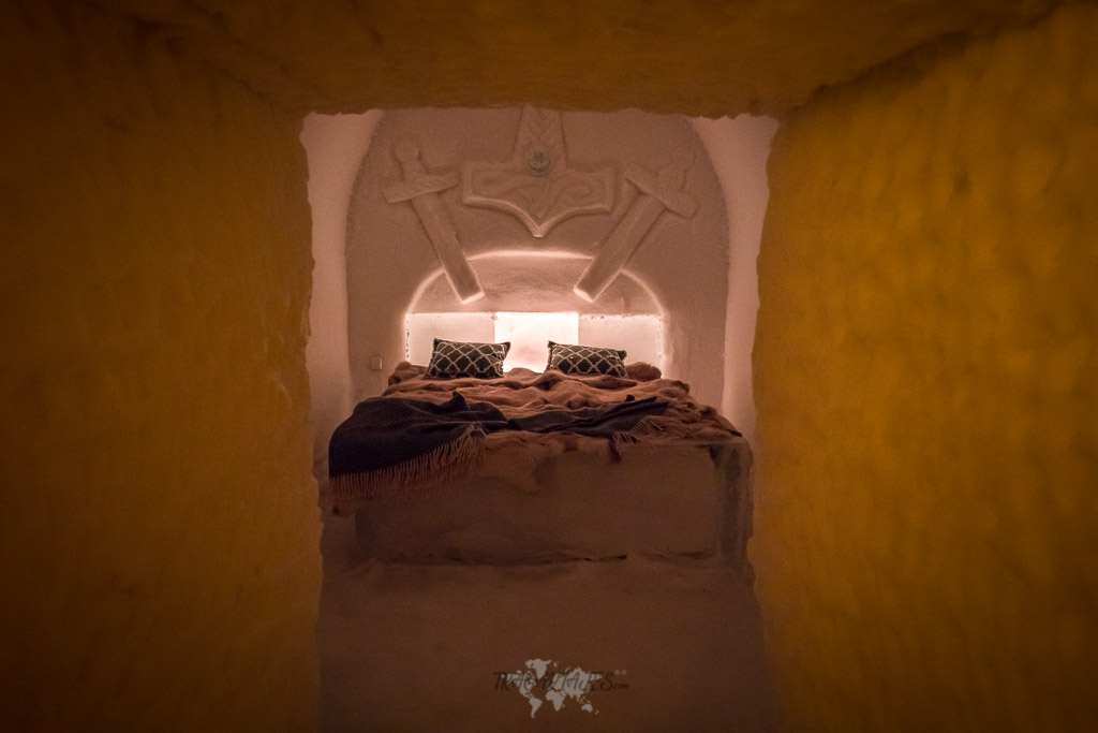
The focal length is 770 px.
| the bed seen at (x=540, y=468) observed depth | 3.4 meters |
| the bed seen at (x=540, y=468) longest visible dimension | 1.9 meters |
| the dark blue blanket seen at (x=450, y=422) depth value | 3.5 meters |
